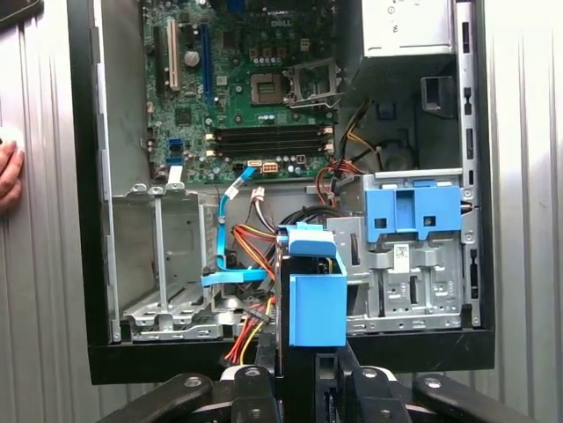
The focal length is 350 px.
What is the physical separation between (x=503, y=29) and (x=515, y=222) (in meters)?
0.261

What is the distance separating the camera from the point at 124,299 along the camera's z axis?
35.7cm

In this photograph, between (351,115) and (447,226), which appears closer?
(447,226)

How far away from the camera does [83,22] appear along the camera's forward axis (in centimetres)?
29.7

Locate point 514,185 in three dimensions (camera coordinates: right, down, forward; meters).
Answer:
(0.317, -0.042, 0.469)

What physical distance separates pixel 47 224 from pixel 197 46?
0.318 m

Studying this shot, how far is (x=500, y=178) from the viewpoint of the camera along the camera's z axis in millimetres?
469

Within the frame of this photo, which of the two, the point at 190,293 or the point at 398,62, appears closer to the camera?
the point at 398,62

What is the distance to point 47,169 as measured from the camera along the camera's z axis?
47.6 cm

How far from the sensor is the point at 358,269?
0.311m

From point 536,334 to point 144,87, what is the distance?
0.626m

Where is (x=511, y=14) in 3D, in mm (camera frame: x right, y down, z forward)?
(309, -271, 463)

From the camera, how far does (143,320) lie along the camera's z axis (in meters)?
0.319

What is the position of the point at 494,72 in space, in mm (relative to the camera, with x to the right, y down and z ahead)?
(289, -194, 465)

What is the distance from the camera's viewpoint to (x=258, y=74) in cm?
44.9

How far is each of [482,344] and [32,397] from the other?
57.6 cm

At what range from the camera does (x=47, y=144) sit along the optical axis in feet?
1.556

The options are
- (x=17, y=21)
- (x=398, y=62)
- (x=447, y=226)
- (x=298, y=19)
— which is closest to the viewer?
(x=447, y=226)

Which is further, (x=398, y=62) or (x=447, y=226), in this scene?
(x=398, y=62)

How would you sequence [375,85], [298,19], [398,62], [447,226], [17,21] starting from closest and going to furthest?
[447,226] < [398,62] < [375,85] < [298,19] < [17,21]

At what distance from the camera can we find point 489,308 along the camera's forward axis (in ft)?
0.982

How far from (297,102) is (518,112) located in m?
0.301

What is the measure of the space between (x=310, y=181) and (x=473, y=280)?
23.0cm
